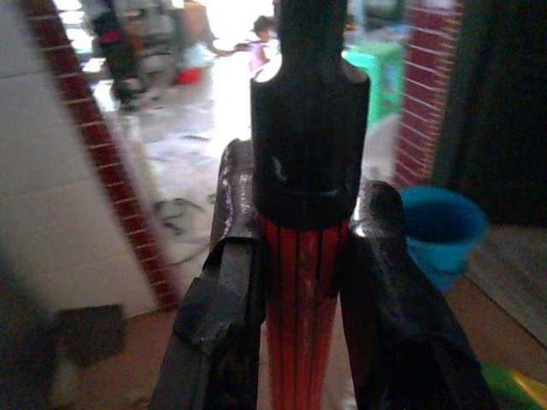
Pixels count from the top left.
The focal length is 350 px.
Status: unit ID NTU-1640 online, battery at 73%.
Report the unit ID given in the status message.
The unit ID is NTU-1640.

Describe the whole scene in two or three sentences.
A black and red gripper device fills the middle of the view, pointing toward a doorway edged with dark red tiles. Beyond the doorway is a bright, cluttered area with a green stool and a blurry figure in the background. The nearer area is dim, with pale wall tiles on the left and a blue container on the right.

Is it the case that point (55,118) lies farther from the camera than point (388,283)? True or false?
True

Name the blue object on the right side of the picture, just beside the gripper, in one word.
Bucket

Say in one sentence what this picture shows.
The picture shows a blurry view past a black and red gripper toward a red-tiled doorway that opens onto a bright, cluttered space.

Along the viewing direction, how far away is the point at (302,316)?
About 8.8 centimetres from the camera.

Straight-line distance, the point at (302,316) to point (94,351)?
I'd say 104.9 centimetres.

